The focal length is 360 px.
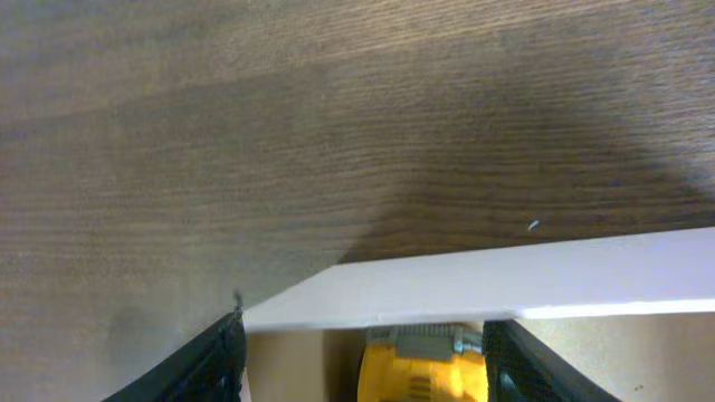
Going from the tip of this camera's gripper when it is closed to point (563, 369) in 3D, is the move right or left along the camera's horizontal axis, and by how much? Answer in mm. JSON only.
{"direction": "right", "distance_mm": 38}

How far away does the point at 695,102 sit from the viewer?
0.15 metres

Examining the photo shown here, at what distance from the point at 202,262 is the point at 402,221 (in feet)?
0.42

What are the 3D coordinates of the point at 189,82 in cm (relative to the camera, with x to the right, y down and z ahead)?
(-10.4, -7.4, 22.8)

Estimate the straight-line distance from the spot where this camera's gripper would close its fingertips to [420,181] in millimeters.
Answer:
109

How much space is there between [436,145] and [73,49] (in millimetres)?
265

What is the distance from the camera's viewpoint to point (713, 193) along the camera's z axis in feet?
0.50

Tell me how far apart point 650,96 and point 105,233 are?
0.33 m

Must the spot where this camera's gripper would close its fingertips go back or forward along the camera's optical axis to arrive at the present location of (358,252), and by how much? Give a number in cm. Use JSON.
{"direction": "forward", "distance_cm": 10.3}

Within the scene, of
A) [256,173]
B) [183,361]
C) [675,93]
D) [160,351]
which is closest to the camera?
[183,361]

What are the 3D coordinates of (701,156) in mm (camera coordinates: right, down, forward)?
(149, -18, 154)

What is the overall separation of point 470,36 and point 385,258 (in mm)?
121

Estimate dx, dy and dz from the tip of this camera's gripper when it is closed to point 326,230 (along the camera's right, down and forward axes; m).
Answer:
(-0.015, -0.018, 0.108)

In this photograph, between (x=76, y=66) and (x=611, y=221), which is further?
(x=76, y=66)

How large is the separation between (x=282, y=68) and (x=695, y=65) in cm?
19.7

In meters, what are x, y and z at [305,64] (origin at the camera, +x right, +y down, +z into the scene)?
(-0.028, -0.077, 0.206)

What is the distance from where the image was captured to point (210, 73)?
0.734 ft

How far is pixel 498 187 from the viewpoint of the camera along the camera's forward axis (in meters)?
0.18

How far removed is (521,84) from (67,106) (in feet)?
0.98

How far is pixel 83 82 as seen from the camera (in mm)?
254

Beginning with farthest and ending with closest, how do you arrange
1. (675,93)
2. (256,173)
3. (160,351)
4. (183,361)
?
(160,351)
(256,173)
(675,93)
(183,361)

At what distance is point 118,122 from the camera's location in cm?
24.5

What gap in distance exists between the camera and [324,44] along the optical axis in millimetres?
202

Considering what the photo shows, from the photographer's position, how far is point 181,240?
0.23 m

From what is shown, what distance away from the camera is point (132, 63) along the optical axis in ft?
0.79

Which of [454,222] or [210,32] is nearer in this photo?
[454,222]

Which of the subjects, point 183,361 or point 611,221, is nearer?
point 183,361
